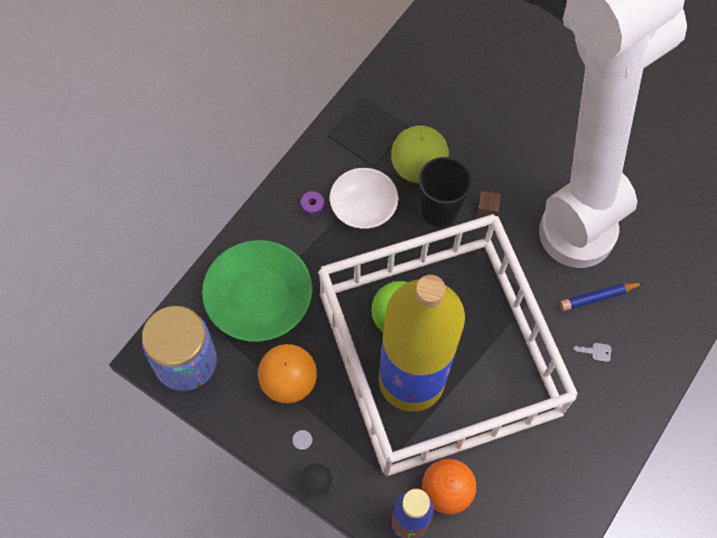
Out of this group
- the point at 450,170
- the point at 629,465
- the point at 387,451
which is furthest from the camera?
the point at 450,170

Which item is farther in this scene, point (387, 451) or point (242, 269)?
point (242, 269)

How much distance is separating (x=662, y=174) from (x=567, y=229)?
227 millimetres

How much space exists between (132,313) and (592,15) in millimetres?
1475

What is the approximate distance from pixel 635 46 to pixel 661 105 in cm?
48.6

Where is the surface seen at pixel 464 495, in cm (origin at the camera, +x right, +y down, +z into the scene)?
(12.8, 27.4, 117.5)

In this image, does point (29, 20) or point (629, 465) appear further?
point (29, 20)

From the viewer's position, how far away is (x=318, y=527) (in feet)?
6.62

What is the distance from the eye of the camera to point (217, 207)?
231.8 cm

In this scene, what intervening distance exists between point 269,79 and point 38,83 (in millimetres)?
580

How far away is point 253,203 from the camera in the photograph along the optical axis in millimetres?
1395

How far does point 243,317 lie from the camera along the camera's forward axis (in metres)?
1.32

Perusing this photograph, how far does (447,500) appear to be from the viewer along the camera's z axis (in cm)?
117.3

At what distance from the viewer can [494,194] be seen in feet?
4.51

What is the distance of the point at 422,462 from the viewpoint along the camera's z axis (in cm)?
123.4

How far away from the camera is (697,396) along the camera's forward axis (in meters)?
2.15

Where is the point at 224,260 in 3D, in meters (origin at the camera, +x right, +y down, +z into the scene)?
(-0.184, -0.012, 1.335)
